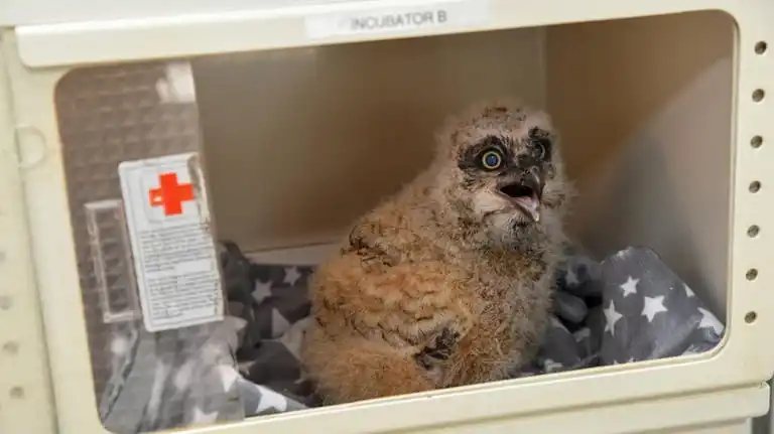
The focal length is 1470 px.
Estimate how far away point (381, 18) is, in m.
1.00
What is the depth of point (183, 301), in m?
1.05
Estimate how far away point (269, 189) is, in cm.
148.9
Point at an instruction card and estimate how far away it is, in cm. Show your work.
Location: (172, 242)
Endpoints: (156, 159), (184, 326)
Span in the image = sqrt((184 - 156)^2 + (326 - 159)^2) = 169 px
Actual span: about 12.0 cm
Depth = focal length * actual span / span in the image = 1470 * 12.0 / 169 = 104.4 cm
